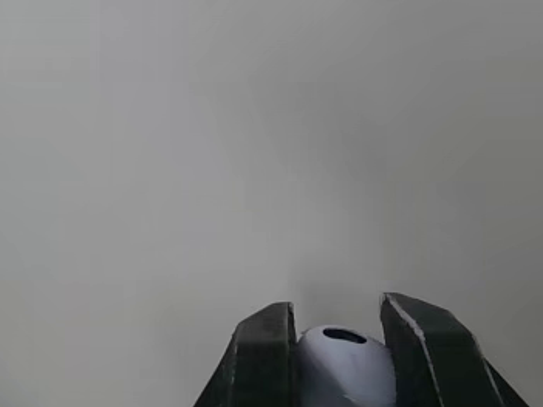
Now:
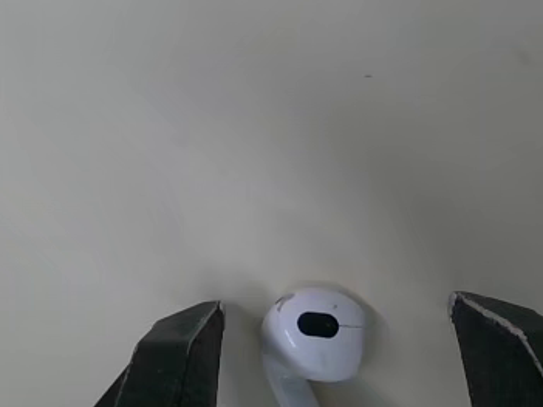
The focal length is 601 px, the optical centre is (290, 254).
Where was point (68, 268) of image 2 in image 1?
[160, 258]
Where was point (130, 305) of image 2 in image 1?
[201, 306]
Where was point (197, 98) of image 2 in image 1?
[318, 161]
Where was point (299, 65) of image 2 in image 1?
[409, 165]
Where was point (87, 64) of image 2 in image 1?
[238, 101]
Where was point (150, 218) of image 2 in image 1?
[244, 242]
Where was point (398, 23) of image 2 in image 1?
[498, 161]
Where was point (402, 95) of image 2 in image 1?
[482, 217]
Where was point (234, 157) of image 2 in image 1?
[330, 217]
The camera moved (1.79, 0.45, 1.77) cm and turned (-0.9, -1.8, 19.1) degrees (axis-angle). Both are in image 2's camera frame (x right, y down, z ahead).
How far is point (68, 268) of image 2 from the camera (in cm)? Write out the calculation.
In image 1: (160, 258)
Lens distortion: small
Without the rotation = (160, 258) rotated by (0.9, 1.8, -19.1) degrees = (186, 288)
Disparity in x = 186 - 68 = 118 px
Pixels from centre = 186 - 290 = -104 px
Depth = (focal length * move right - pixels from centre * move ahead) / disparity = (601 * 1.79 - (-104) * 1.77) / 118 = (1075.79 - (-184.08)) / 118 = 1259.87 / 118 = 10.7 cm
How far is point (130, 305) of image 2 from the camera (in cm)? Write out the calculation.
In image 1: (201, 306)
Lens distortion: small
Without the rotation = (201, 306) rotated by (0.9, 1.8, -19.1) degrees = (240, 320)
Disparity in x = 240 - 130 = 110 px
Pixels from centre = 240 - 290 = -50 px
Depth = (focal length * move right - pixels from centre * move ahead) / disparity = (601 * 1.79 - (-50) * 1.77) / 110 = (1075.79 - (-88.5)) / 110 = 1164.29 / 110 = 10.6 cm
